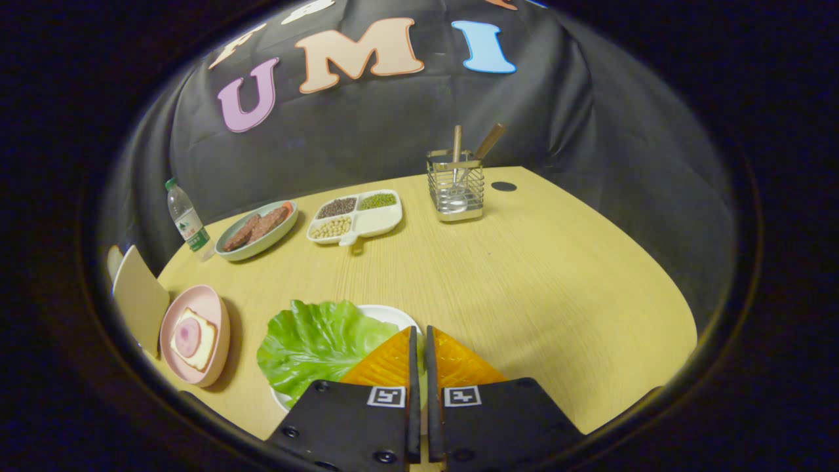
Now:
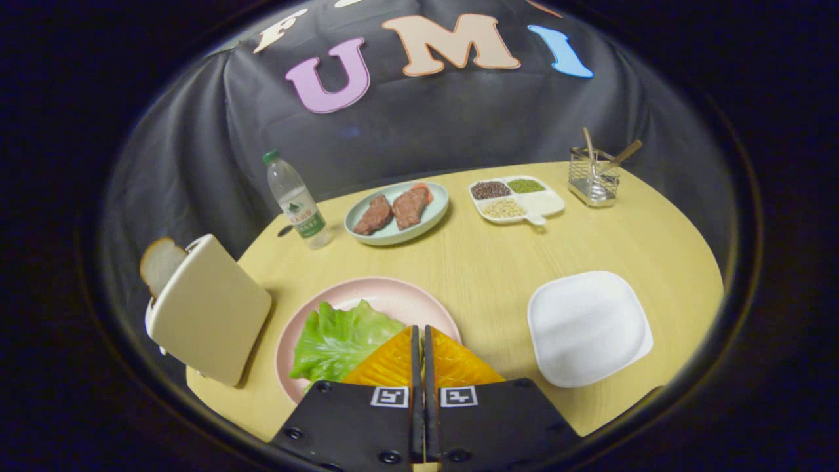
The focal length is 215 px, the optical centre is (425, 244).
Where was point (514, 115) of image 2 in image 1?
[405, 125]
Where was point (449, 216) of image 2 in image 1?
[292, 234]
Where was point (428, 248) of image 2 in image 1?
[258, 265]
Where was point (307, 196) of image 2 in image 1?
[193, 217]
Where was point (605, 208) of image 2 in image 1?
[467, 221]
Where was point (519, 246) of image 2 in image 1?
[322, 268]
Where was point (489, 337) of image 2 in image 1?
hidden
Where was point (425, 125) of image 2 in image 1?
[315, 141]
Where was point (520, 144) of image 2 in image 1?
[410, 155]
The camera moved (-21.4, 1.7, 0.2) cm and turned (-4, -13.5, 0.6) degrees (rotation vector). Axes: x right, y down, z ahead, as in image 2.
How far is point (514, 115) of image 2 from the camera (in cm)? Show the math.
In image 1: (405, 125)
Lens distortion: too large to triangulate
Depth ≈ 50.7 cm
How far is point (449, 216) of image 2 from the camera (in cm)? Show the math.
In image 1: (292, 234)
Lens distortion: too large to triangulate
Depth ≈ 40.1 cm
